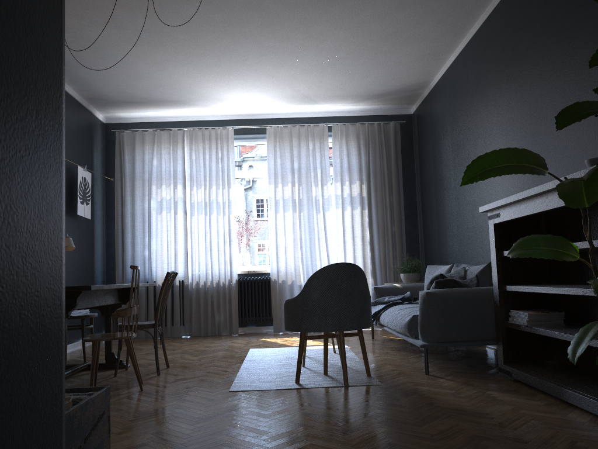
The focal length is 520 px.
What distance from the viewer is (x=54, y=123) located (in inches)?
57.5

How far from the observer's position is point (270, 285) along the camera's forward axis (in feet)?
22.6

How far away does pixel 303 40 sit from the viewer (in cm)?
501

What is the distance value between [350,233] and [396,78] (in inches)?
81.6

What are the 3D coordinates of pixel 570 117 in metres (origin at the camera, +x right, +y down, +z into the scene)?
(0.88, -0.37, 1.68)

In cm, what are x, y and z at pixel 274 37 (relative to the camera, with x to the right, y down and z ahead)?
(-23, -185, 491)

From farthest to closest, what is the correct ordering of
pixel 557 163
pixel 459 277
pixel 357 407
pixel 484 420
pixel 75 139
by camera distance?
pixel 75 139 > pixel 459 277 > pixel 557 163 > pixel 357 407 > pixel 484 420

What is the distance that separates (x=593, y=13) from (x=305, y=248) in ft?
14.5

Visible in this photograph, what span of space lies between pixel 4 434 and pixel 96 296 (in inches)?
114

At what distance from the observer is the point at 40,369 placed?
1.32m

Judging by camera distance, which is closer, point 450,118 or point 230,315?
point 450,118

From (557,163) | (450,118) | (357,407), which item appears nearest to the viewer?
(357,407)

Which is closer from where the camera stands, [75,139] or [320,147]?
[75,139]

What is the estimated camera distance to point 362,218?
693 cm

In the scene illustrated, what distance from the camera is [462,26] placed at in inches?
191

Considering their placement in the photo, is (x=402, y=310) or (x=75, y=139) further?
(x=75, y=139)

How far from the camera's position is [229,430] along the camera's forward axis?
2506mm

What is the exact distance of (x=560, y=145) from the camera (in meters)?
3.46

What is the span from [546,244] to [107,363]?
390 cm

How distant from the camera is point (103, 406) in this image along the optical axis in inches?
77.7

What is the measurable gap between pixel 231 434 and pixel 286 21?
358 centimetres

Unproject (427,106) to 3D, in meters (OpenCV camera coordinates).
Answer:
(1.62, -1.59, 6.52)

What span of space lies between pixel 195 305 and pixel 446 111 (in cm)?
393
